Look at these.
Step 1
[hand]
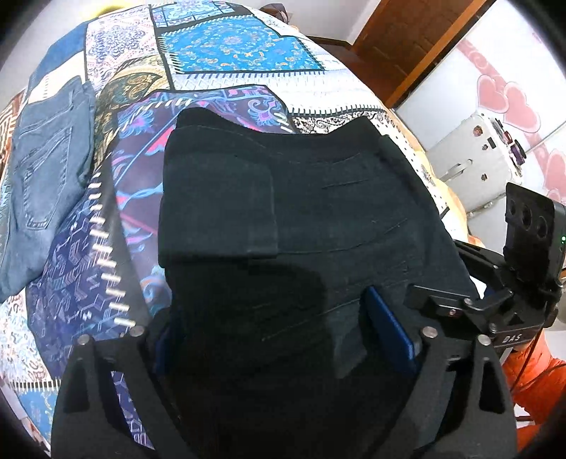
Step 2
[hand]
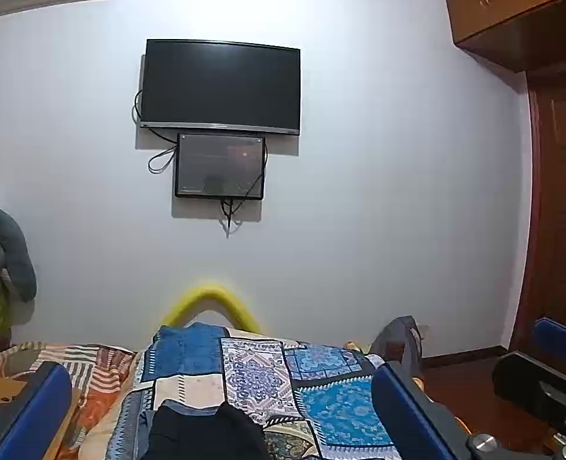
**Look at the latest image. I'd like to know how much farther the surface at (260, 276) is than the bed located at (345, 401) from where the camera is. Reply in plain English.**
Depth difference is 99.7cm.

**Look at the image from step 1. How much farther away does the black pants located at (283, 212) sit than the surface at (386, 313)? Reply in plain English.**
The black pants located at (283, 212) is farther by 3.5cm.

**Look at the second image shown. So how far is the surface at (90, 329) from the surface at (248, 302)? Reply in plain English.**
Around 80.4cm, point to point.

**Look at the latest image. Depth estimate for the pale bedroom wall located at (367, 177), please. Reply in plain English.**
I'd estimate 184.7cm.

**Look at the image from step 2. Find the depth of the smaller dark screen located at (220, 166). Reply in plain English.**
Roughly 158.4cm from the viewpoint.

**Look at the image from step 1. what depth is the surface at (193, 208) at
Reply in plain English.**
The depth is 10.2cm.

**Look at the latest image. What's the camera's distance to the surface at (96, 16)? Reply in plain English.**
Looks like 141.7cm.

